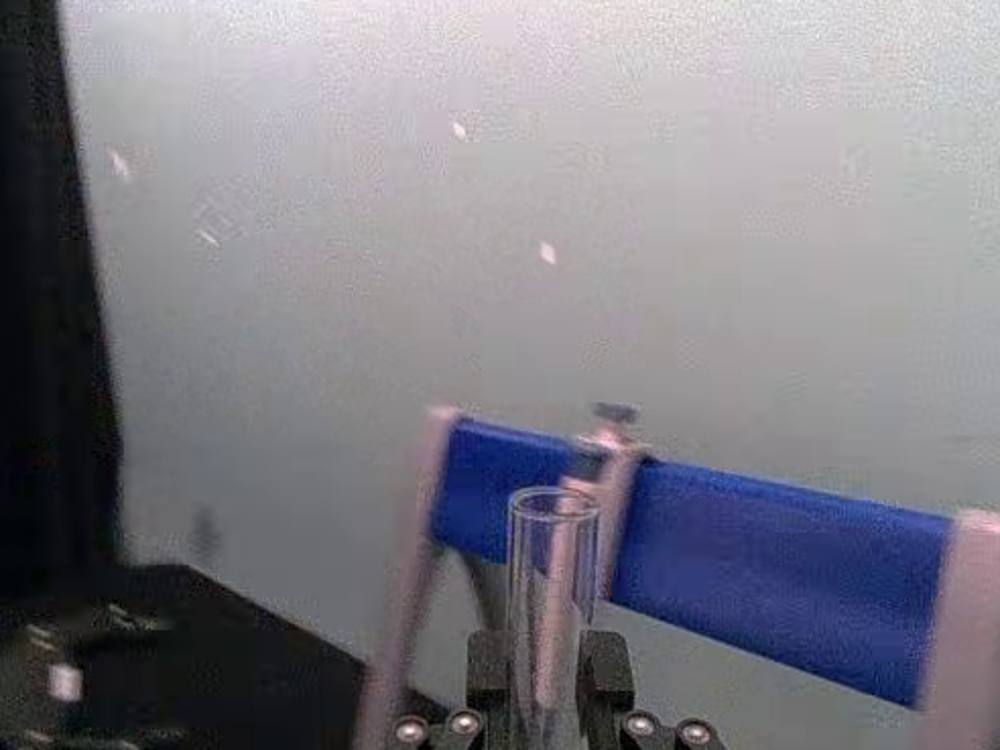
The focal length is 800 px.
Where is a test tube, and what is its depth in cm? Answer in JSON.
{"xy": [557, 529], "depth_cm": 13.9}
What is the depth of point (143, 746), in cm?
40.5
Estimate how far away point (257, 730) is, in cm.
60.4
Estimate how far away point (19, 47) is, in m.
0.903
